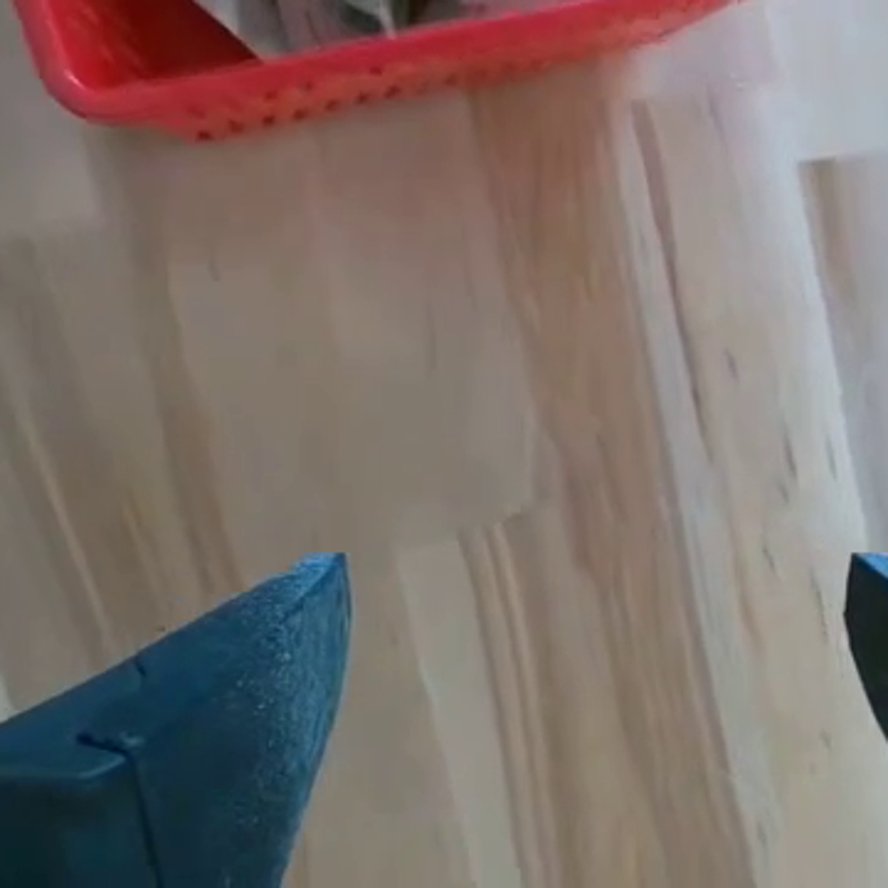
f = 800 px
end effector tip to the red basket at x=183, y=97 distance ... 10.6 centimeters
